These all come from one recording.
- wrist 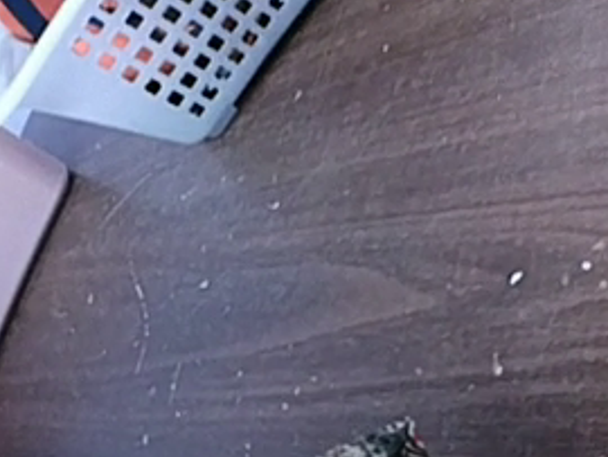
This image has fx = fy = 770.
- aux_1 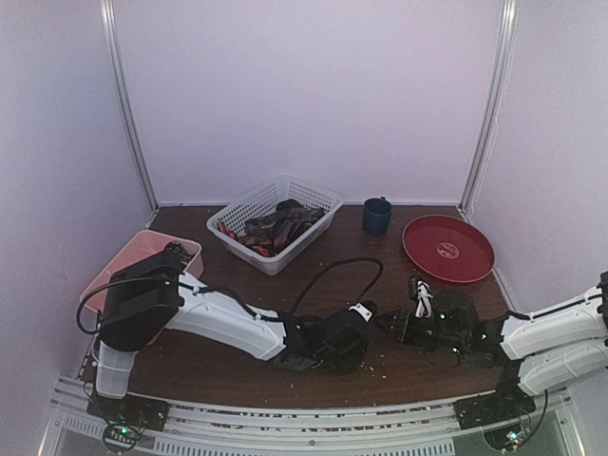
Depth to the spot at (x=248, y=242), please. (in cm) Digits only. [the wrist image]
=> 31.2
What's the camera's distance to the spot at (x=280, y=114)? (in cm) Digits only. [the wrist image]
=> 34.1
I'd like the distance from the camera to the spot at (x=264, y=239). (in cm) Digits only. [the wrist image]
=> 30.3
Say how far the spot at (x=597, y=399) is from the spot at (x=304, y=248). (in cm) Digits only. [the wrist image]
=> 13.8
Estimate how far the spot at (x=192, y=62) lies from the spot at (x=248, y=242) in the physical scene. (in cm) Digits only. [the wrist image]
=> 9.1
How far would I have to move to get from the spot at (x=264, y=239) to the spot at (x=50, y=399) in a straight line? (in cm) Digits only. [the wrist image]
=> 18.6
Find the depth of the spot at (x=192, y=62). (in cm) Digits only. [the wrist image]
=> 34.1
